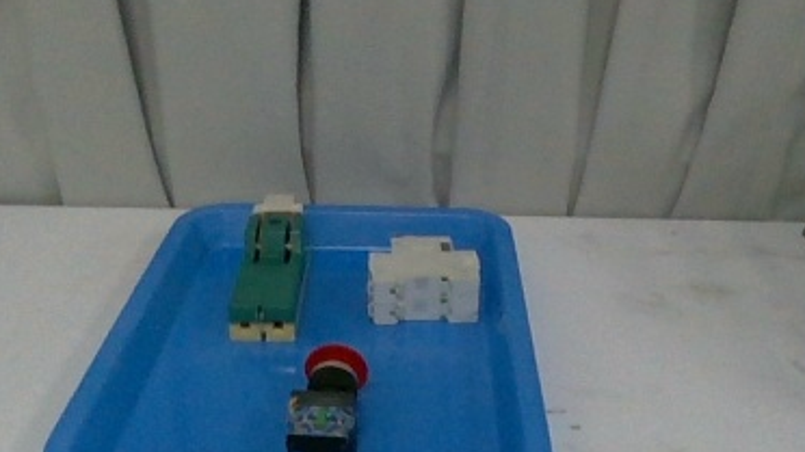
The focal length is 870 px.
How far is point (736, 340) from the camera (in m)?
0.602
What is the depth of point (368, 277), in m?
0.610
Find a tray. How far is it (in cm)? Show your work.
Location: (156, 440)
Edge pixels: (103, 347), (537, 367)
Size in the image = sqrt((537 - 103)^2 + (367 - 347)^2) = 434 px
Actual size ≈ 26.5 cm
Distance from the camera = focal length * actual size / size in the image = 870 * 26.5 / 434 = 53.1 cm
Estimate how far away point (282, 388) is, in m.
0.547
